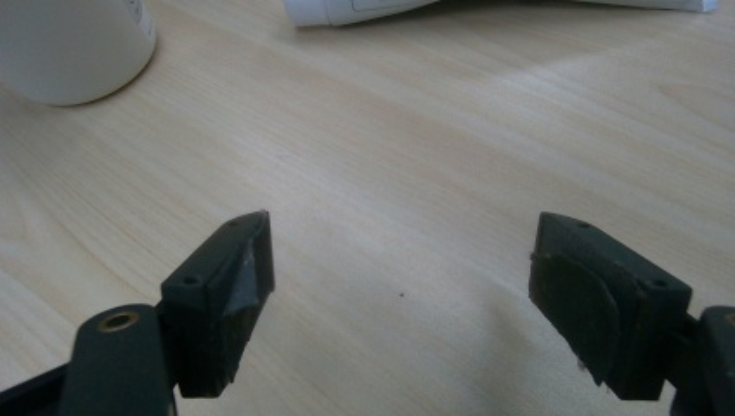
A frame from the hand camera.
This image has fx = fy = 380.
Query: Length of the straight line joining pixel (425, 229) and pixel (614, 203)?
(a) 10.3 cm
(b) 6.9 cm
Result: b
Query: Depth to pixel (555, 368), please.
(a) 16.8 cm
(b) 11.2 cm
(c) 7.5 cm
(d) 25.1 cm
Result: b
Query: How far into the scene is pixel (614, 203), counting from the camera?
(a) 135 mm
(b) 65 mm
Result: a
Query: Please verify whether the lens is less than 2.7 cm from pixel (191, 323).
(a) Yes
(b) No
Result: b
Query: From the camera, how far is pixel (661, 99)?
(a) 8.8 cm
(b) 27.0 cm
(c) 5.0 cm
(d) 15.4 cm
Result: d
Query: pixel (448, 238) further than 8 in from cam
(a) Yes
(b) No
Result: b
